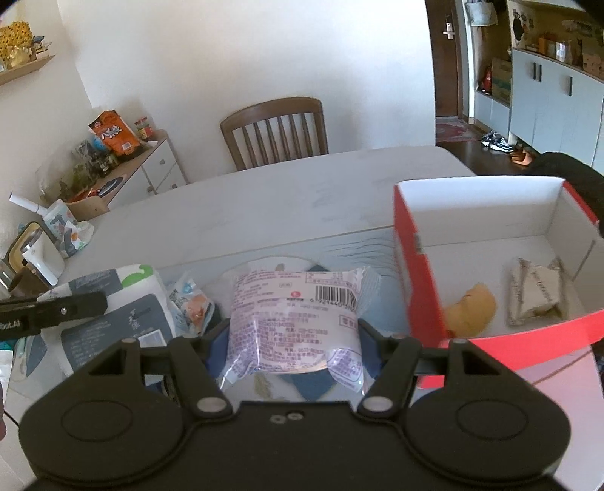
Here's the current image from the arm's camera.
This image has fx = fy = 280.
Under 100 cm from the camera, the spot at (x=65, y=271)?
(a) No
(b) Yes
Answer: b
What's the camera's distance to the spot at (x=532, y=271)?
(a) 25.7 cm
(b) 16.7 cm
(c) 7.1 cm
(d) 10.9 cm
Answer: a
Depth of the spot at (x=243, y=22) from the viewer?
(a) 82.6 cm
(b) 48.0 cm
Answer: a
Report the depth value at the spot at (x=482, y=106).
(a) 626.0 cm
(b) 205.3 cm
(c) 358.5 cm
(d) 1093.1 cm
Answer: b
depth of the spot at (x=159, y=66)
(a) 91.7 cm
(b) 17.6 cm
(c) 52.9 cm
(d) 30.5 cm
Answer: a
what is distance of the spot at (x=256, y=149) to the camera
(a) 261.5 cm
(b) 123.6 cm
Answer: b
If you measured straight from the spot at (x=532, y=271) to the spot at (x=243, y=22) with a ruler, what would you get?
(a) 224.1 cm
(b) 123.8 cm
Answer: b
